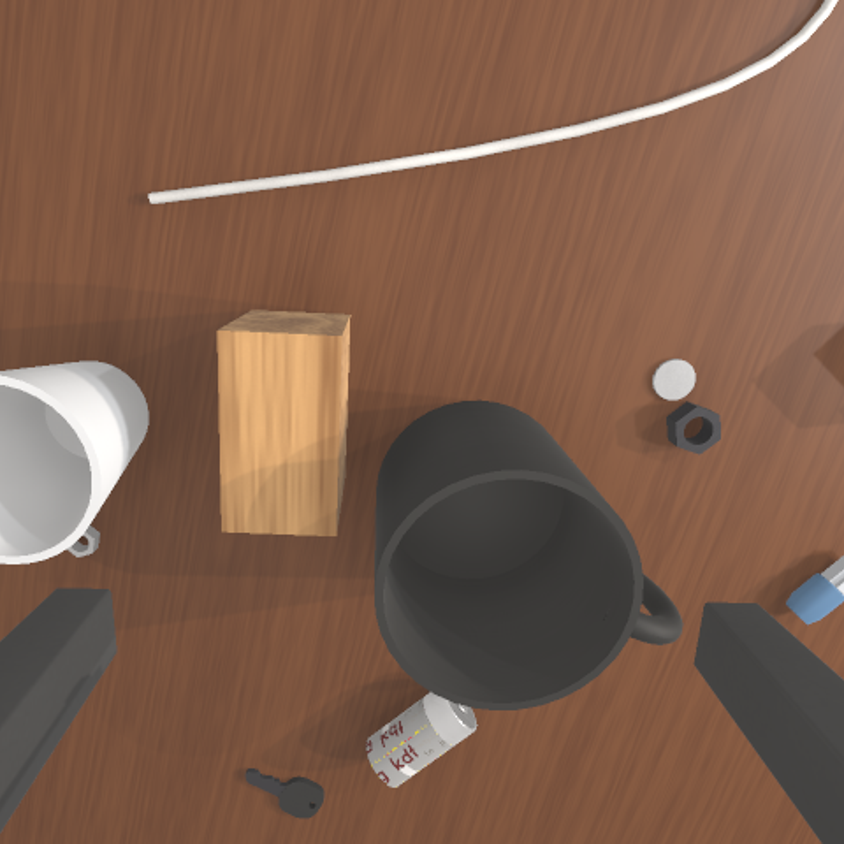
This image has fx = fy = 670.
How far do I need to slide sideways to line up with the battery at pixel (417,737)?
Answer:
1.2 centimeters to the right
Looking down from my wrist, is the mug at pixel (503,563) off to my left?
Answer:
No
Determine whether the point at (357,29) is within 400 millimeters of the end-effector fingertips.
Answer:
Yes
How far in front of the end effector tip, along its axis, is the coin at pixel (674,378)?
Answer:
20.7 centimeters
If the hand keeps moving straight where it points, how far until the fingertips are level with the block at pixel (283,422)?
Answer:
14.5 centimeters
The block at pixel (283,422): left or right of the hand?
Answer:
Left
